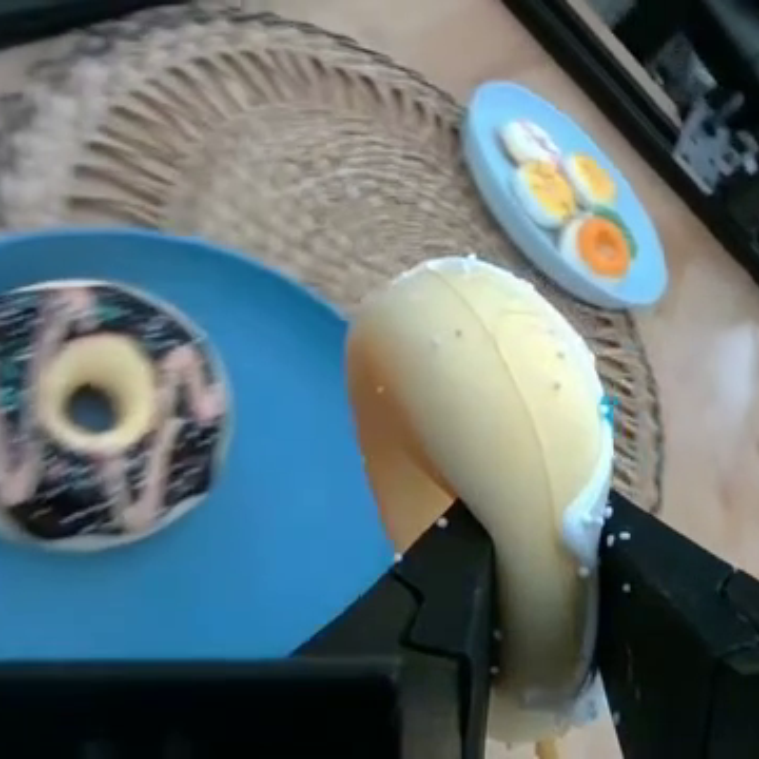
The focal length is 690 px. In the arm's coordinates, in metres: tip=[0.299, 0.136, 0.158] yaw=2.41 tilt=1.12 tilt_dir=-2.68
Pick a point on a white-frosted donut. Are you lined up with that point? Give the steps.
White-frosted donut: at (483, 424)
Spot straight below the gripper: (530, 505)
Gap right in the picture ~ -0.022 m
Gap up in the picture ~ -0.002 m
Picture right, in the arm's axes = (cos(yaw), sin(yaw)) = (cos(2.41), sin(2.41)) = (-0.744, 0.668)
Picture up, in the arm's axes = (-sin(yaw), cos(yaw)) = (-0.668, -0.744)
Move = gap right * picture right + gap up * picture up = -0.022 * (-0.744, 0.668) + (-0.002) * (-0.668, -0.744) = (0.018, -0.013) m
Target = tip + move = (0.299, 0.136) + (0.018, -0.013) = (0.317, 0.123) m
Length of the move = sqrt(0.018**2 + (-0.013)**2) = 0.022 m
Lined up (within 0.02 m)? 0.022 >= 0.02, so no
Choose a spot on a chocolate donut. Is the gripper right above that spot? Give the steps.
Chocolate donut: at (72, 412)
Spot straight below the gripper: (530, 505)
Gap right in the picture ~ -0.063 m
Gap up in the picture ~ 0.063 m
Picture right, in the arm's axes = (cos(yaw), sin(yaw)) = (cos(2.41), sin(2.41)) = (-0.744, 0.668)
Picture up, in the arm's axes = (-sin(yaw), cos(yaw)) = (-0.668, -0.744)
Move = gap right * picture right + gap up * picture up = -0.063 * (-0.744, 0.668) + 0.063 * (-0.668, -0.744) = (0.005, -0.089) m
Target = tip + move = (0.299, 0.136) + (0.005, -0.089) = (0.304, 0.047) m
Length of the move = sqrt(0.005**2 + (-0.089)**2) = 0.089 m
Lined up (within 0.02 m)? 0.089 >= 0.02, so no
